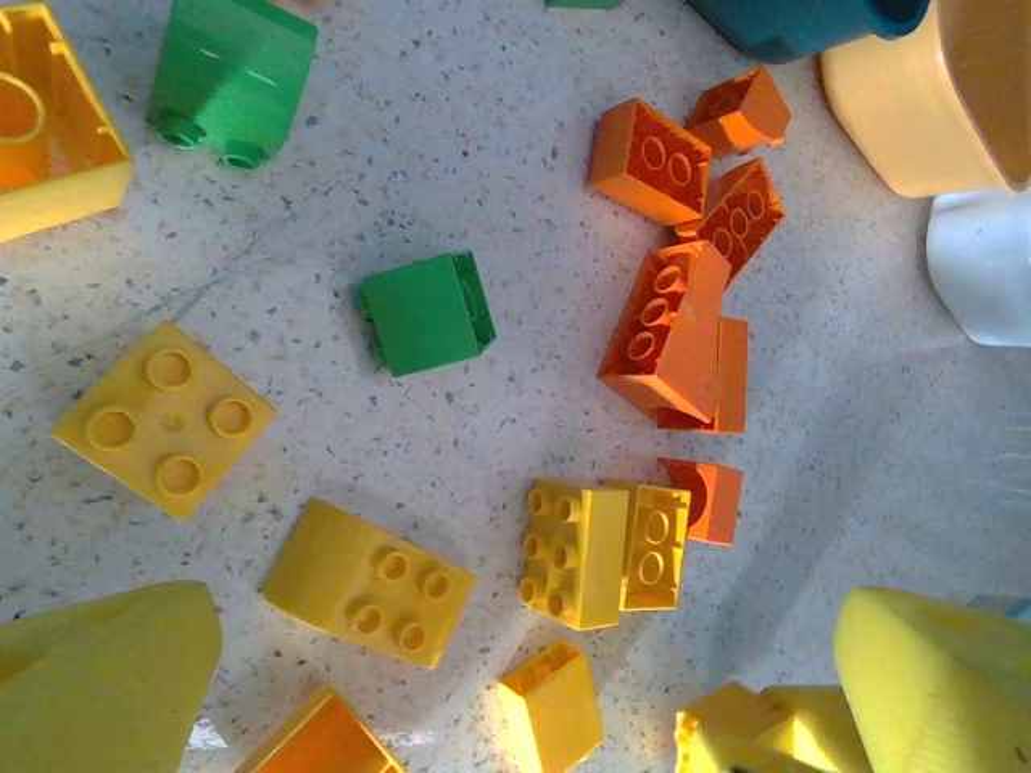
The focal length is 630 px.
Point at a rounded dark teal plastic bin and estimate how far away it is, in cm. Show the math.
Location: (770, 31)
Endpoints: (719, 31), (910, 31)
Span in the image = 910 − 719 = 191 px
Real span ≈ 8.0 cm
Distance = focal length × real span / span in the image = 630 × 8.0 / 191 = 26.4 cm
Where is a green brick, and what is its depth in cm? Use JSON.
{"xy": [234, 65], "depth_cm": 15.1}
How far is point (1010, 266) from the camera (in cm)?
38.6
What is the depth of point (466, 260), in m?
0.205
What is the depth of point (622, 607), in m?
0.233
